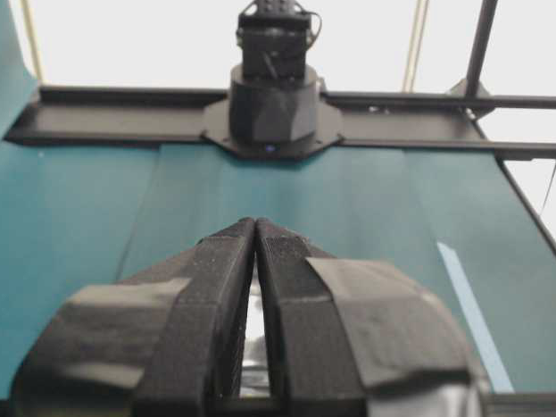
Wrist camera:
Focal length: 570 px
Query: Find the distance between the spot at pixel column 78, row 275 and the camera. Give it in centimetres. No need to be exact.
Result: 51 cm
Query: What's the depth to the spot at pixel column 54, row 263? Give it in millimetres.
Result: 525 mm
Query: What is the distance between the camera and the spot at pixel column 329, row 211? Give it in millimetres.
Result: 618 mm
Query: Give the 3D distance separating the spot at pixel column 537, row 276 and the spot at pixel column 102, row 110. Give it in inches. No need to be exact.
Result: 25 in
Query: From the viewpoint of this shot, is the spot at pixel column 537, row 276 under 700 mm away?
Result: Yes
